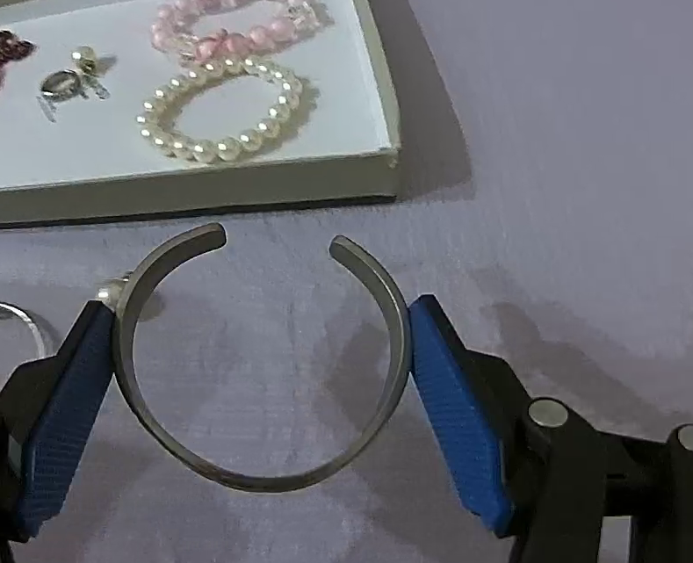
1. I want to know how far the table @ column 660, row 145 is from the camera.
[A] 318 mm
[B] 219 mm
[B] 219 mm
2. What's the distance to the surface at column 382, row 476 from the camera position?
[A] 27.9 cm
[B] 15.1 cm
[B] 15.1 cm
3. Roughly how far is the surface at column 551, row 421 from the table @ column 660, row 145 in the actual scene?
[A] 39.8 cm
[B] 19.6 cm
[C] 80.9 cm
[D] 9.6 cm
[B] 19.6 cm
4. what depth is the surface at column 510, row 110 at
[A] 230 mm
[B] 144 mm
[A] 230 mm
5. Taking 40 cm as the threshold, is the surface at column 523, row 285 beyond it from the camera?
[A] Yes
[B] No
[B] No
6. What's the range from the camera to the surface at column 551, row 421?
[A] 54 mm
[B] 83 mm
[B] 83 mm
